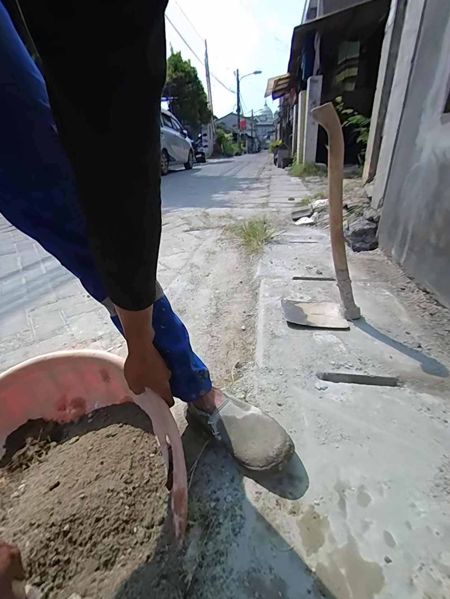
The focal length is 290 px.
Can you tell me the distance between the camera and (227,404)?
0.581 metres

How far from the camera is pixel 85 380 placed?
63.7 centimetres

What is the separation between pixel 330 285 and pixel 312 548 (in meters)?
0.925

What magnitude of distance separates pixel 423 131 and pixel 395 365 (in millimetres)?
1046

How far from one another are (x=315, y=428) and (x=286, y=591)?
0.885ft

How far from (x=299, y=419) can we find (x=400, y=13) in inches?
107.72

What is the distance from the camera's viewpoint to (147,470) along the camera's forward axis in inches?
20.73

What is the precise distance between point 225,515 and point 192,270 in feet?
3.876

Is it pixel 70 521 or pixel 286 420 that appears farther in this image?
pixel 286 420

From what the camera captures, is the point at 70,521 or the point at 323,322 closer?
the point at 70,521

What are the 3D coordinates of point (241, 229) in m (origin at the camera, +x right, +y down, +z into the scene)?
(0.122, -0.514, 2.106)

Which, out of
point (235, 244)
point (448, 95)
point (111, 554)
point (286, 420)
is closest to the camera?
point (111, 554)

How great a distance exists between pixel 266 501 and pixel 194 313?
72.0 cm

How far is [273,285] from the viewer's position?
1.212 m

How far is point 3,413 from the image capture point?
0.578 m

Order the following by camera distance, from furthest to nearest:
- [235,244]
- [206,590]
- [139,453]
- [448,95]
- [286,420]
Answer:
[235,244] → [448,95] → [286,420] → [139,453] → [206,590]

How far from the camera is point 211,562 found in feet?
1.347

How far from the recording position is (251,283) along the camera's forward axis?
1.332 metres

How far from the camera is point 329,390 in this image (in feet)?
2.266

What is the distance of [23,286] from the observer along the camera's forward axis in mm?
1442

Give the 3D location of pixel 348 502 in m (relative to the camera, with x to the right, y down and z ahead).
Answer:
(0.203, 0.334, 0.471)

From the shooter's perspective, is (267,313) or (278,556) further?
(267,313)

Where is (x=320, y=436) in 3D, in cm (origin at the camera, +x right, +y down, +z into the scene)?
(19.3, 27.7, 58.0)
